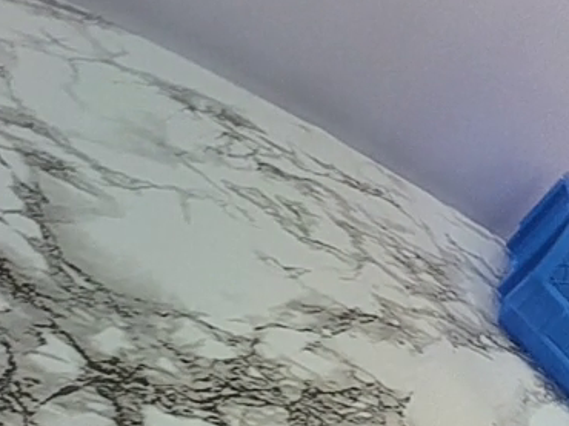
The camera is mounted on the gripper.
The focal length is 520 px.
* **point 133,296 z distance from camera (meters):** 0.20
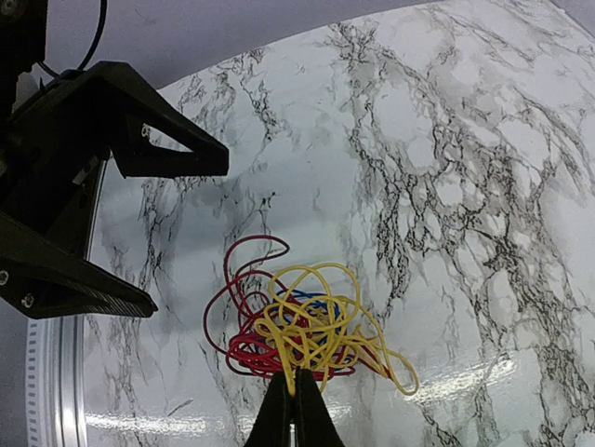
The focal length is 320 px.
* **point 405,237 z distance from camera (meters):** 0.22
